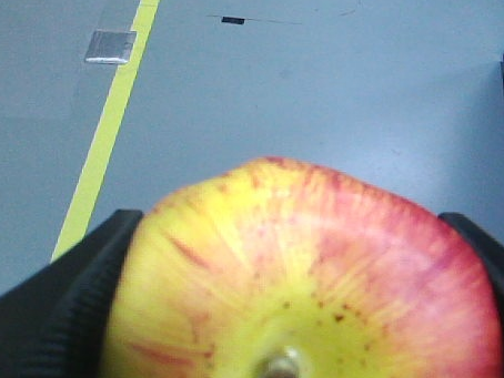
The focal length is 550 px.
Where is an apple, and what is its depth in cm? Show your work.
Pixel: (282, 278)
Edges: (121, 277), (486, 277)
Size in the image = 486 - 121 = 365 px
Actual size ≈ 6.3 cm
Depth = focal length * actual size / size in the image = 550 * 6.3 / 365 = 9.5 cm
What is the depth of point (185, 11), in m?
1.574
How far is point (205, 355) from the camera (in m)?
0.085
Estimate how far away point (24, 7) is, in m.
1.601
